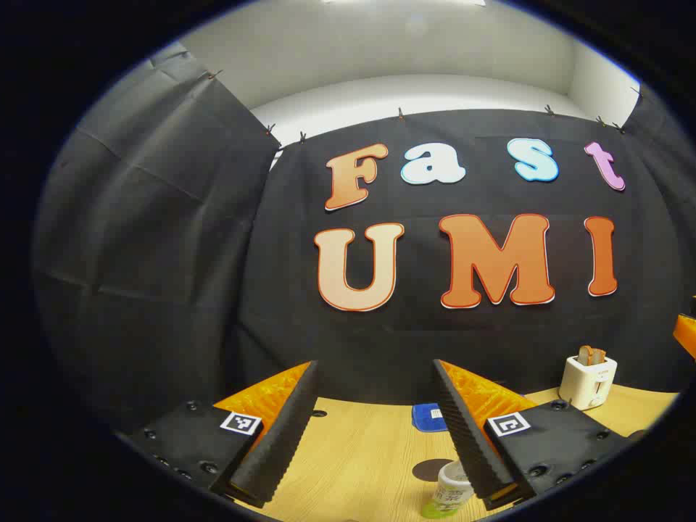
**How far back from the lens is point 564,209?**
17.9 inches

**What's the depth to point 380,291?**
25.2 inches

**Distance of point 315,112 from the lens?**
48.3 inches

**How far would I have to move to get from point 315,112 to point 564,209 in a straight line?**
59.9 inches

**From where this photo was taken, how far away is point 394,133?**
32.2 inches

